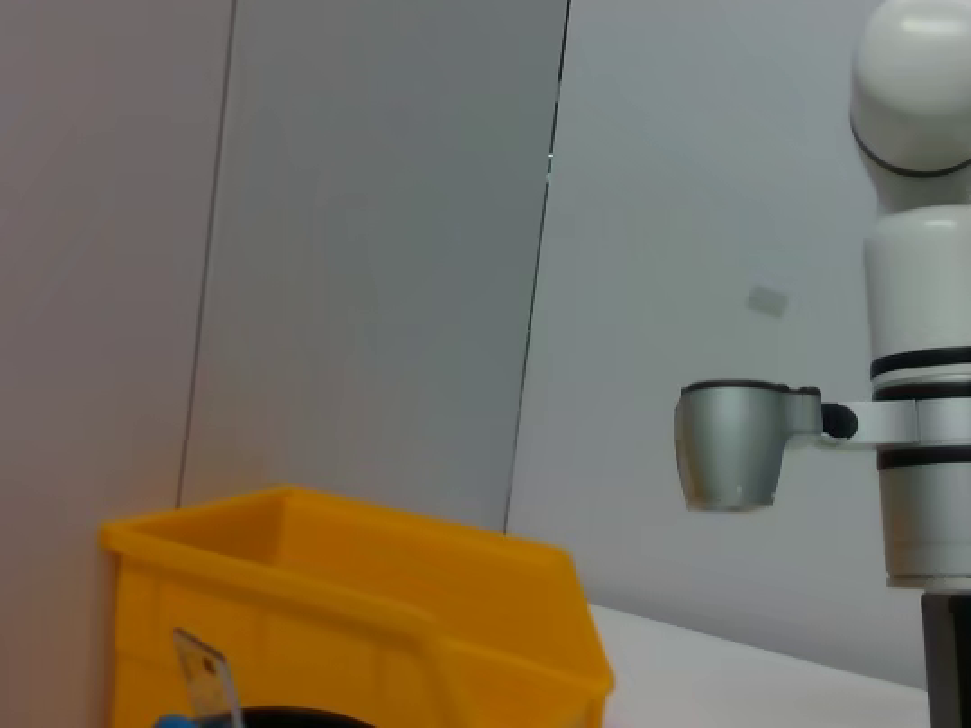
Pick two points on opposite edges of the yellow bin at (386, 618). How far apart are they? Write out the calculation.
Physical span ≈ 22.8 cm
Edges: (116, 608), (586, 608)
Apparent span = 586 - 116 = 470 px
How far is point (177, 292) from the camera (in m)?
0.549
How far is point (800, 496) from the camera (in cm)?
86.8
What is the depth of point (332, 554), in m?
0.627
